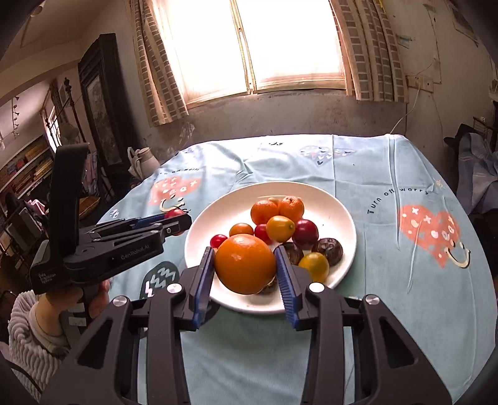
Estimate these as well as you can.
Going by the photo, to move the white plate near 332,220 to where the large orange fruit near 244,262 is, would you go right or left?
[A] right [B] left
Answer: B
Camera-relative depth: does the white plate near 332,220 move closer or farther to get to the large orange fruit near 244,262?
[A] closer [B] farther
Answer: A
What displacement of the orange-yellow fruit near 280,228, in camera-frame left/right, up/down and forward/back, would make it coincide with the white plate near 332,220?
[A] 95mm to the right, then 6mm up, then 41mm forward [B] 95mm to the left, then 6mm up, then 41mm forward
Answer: A
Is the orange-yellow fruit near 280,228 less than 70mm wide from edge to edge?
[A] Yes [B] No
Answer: A
